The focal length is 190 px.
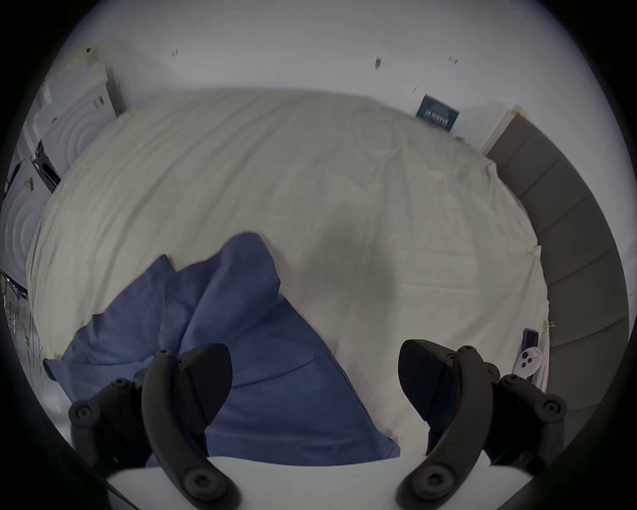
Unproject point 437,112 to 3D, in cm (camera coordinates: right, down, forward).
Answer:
(50.0, -60.6, 54.0)

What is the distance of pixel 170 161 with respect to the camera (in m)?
0.286

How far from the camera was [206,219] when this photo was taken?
24.0 centimetres

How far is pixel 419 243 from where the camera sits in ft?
0.863

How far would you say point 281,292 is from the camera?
213mm

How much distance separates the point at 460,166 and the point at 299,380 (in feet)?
2.033

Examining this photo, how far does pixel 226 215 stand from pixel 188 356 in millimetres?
222

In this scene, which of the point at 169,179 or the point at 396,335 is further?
the point at 169,179

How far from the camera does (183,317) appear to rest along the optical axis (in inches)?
6.54

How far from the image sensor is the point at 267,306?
0.195 metres

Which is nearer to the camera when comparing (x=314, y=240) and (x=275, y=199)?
(x=314, y=240)

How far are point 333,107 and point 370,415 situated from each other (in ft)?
2.333

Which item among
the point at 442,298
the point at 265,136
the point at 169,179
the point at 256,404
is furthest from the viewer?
the point at 265,136

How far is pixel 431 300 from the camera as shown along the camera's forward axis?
22.5 cm

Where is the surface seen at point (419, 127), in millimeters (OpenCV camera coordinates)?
(355, -453, 504)

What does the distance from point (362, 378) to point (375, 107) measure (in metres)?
0.765

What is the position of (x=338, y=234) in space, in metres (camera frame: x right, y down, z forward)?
(0.027, -0.028, 0.254)

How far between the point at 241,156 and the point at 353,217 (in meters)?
0.240

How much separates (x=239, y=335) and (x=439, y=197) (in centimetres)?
40.7

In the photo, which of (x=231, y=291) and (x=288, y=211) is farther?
(x=288, y=211)

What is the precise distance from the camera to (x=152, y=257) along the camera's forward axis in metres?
0.204

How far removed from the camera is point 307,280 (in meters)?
0.222

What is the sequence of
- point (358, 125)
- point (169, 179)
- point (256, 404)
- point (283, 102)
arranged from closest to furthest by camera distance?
point (256, 404) → point (169, 179) → point (358, 125) → point (283, 102)
